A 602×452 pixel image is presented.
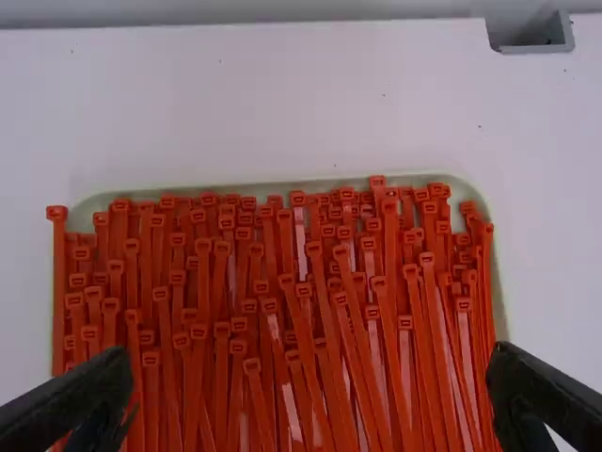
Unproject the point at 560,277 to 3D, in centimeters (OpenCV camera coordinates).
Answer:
(16.6, 3.2, 24.1)

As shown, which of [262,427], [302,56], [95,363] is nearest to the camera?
[95,363]

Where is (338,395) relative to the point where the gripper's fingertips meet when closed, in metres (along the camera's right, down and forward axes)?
(0.016, 0.058, 0.108)

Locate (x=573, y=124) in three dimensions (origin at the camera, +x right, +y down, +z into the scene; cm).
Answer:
(19.1, -7.6, 26.3)

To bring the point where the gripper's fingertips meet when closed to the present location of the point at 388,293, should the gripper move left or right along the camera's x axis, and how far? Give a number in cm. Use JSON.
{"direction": "right", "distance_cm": 4.6}

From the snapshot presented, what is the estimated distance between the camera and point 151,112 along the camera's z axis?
239 millimetres

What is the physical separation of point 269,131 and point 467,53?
0.158 meters

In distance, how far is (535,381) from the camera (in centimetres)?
7.5

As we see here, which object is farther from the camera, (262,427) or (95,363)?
(262,427)

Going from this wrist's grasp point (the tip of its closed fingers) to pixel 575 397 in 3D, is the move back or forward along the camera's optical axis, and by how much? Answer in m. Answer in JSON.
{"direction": "back", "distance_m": 0.030}

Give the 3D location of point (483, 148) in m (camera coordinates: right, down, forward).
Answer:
(0.121, -0.056, 0.254)

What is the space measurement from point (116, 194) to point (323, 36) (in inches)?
6.95

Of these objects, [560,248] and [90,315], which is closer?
[90,315]

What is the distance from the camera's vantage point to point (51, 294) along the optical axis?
0.675 feet

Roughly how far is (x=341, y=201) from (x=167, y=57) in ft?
0.507

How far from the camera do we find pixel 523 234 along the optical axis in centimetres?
24.4

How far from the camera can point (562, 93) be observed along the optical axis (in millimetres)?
267

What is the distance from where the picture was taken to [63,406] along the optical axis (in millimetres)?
69

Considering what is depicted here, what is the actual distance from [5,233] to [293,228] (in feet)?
0.563

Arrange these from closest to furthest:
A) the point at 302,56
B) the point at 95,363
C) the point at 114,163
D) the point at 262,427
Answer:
the point at 95,363
the point at 262,427
the point at 114,163
the point at 302,56

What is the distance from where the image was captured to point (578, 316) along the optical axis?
9.31 inches

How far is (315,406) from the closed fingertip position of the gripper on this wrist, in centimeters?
12.4

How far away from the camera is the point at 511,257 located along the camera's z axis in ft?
0.789

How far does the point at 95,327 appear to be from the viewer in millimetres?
196

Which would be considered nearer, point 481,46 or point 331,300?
point 331,300

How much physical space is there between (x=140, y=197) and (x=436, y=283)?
186 mm

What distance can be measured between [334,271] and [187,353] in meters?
0.094
